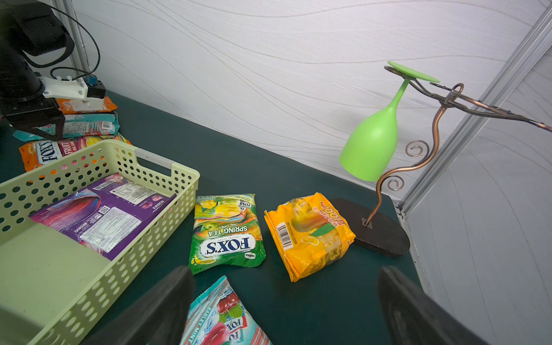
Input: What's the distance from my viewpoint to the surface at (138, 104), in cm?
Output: Approx. 69.0 centimeters.
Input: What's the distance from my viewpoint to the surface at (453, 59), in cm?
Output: Approx. 46.5 centimeters.
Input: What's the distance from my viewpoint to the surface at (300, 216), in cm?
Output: Approx. 42.4 centimeters.
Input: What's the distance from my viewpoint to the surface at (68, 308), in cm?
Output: Approx. 19.7 centimeters.
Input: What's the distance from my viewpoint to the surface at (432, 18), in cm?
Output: Approx. 43.7 centimeters.
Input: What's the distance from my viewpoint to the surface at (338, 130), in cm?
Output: Approx. 61.3 centimeters.
